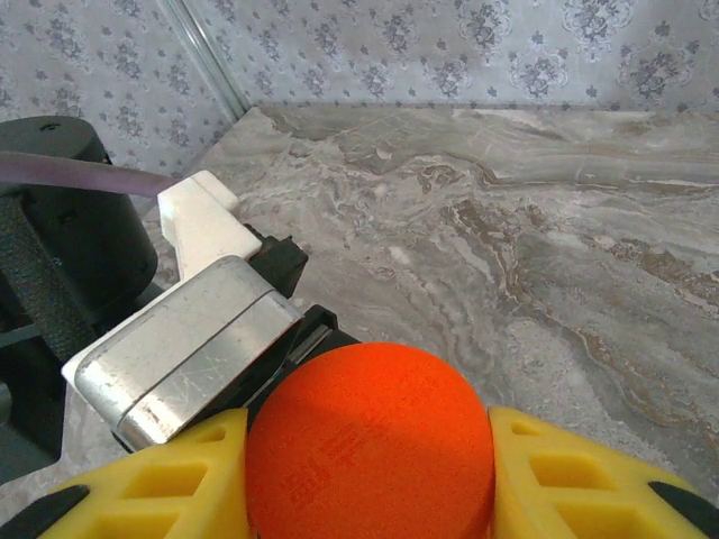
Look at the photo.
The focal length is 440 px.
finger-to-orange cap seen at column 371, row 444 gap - 2.0 centimeters
